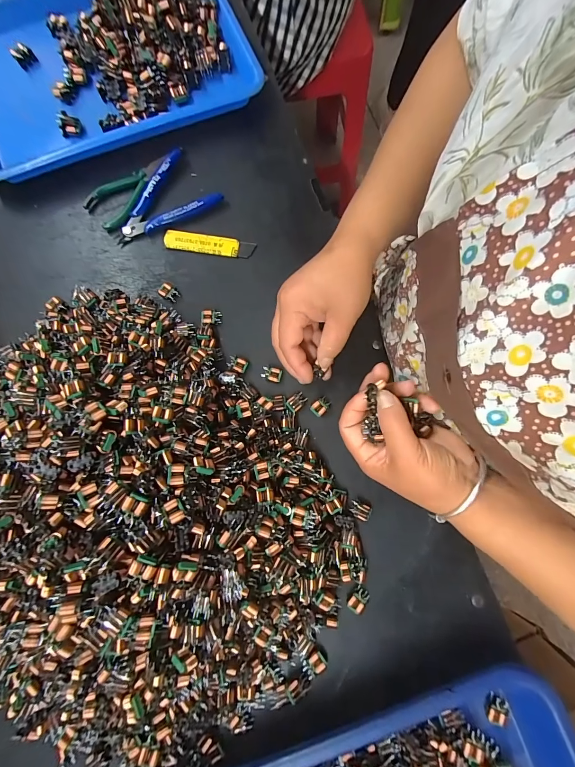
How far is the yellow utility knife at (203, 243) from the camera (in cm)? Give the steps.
Edge pixels: (163, 238), (254, 251)
Actual size across the line of sight: about 10.0 cm
Size in the image = sqrt((254 - 163)^2 + (251 - 238)^2) = 92 px
Focal length: about 320 px
Distance from the camera = focal length * actual size / size in the image = 320 * 10.0 / 92 = 34.8 cm
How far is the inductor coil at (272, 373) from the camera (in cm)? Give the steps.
Edge pixels: (261, 371), (282, 377)
Actual size across the line of sight: about 2.2 cm
Size in the image = sqrt((282 - 261)^2 + (377 - 371)^2) = 22 px
Distance from the camera = focal length * actual size / size in the image = 320 * 2.2 / 22 = 32.0 cm
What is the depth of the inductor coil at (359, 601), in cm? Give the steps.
Edge pixels: (365, 588), (351, 610)
Actual size across the line of sight: about 2.4 cm
Size in the image = sqrt((365 - 351)^2 + (610 - 588)^2) = 26 px
Distance from the camera = focal length * actual size / size in the image = 320 * 2.4 / 26 = 29.5 cm
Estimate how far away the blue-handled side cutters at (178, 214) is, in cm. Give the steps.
Edge pixels: (119, 243), (223, 196)
Actual size across the line of sight: about 12.6 cm
Size in the image = sqrt((223 - 119)^2 + (243 - 196)^2) = 114 px
Distance from the camera = focal length * actual size / size in the image = 320 * 12.6 / 114 = 35.4 cm
